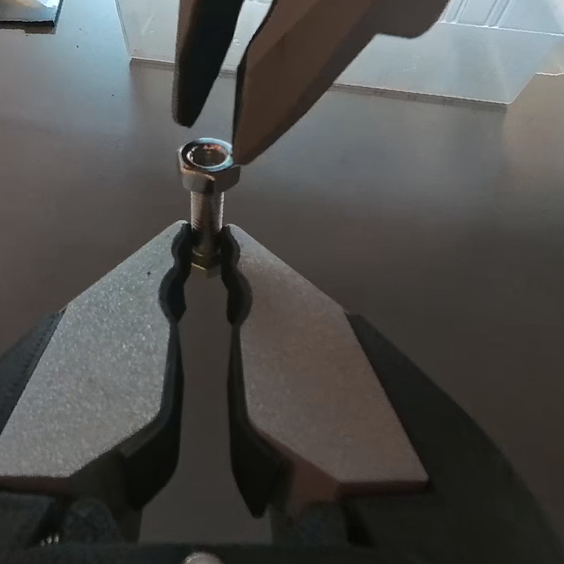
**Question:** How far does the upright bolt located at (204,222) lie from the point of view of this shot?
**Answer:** Estimated at 13 cm.

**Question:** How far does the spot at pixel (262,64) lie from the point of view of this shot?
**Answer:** Estimated at 10 cm.

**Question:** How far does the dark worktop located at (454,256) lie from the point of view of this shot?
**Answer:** Estimated at 25 cm.

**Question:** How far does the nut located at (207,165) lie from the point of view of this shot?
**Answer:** Estimated at 12 cm.

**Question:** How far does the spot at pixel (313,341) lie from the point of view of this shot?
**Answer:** Estimated at 9 cm.

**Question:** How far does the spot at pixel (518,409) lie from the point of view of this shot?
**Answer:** Estimated at 21 cm.

